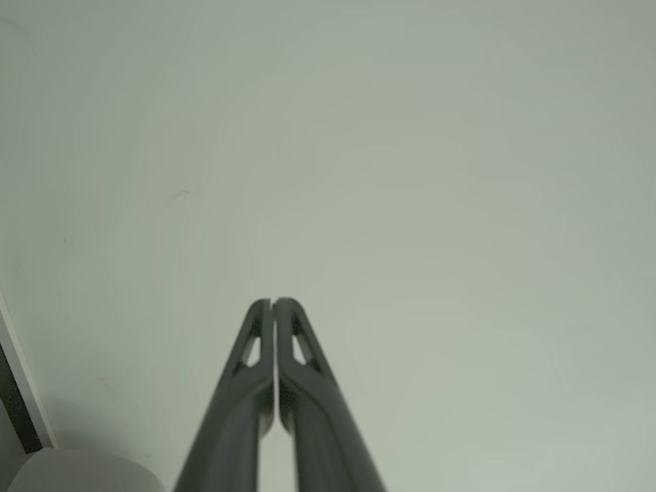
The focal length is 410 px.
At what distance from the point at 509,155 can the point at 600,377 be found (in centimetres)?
47.1

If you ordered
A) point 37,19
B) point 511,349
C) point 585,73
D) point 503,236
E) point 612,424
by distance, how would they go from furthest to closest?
1. point 612,424
2. point 511,349
3. point 503,236
4. point 585,73
5. point 37,19

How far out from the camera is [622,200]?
62.9 cm

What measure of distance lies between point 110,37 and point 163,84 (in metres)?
0.08

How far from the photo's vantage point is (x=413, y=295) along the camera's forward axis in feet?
2.17

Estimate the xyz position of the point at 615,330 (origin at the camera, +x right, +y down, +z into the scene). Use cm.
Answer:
(46.9, 14.0, 72.9)

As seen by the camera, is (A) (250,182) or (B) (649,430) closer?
(A) (250,182)

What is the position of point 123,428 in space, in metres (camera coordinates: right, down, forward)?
(-0.395, 0.355, 0.723)

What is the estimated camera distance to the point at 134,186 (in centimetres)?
53.5

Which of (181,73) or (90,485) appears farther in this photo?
(90,485)

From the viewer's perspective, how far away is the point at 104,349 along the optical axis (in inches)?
25.22

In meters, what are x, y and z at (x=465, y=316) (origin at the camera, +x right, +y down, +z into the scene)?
(0.217, 0.114, 0.689)

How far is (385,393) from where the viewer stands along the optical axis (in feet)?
2.45

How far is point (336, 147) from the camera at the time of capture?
0.55 m

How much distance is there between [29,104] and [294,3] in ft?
1.14

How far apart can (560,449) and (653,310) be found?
1.108 feet

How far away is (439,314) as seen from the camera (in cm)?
68.3

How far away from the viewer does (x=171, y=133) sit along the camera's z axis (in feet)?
1.68

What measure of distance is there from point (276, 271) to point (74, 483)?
461 millimetres

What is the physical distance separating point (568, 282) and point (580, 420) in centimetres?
33.3

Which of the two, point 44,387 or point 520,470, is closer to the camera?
point 44,387

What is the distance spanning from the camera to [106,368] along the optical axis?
25.90 inches

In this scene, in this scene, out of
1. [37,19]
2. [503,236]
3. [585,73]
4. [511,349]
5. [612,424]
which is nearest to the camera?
[37,19]
